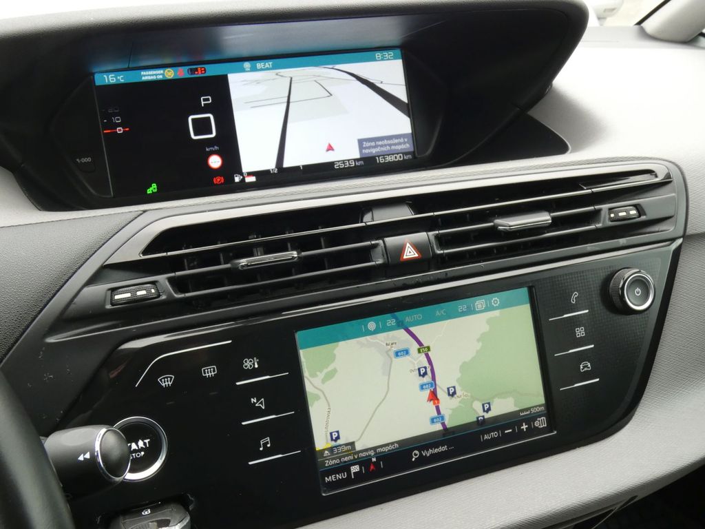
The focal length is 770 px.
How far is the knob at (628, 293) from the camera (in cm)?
50.3
